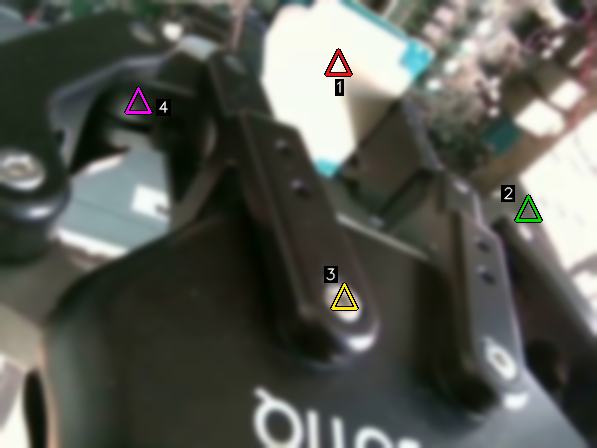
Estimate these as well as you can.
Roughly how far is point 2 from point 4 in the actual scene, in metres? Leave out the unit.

0.261

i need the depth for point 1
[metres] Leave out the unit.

0.126

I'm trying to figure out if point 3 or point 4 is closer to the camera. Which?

point 3

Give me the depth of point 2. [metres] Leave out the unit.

0.294

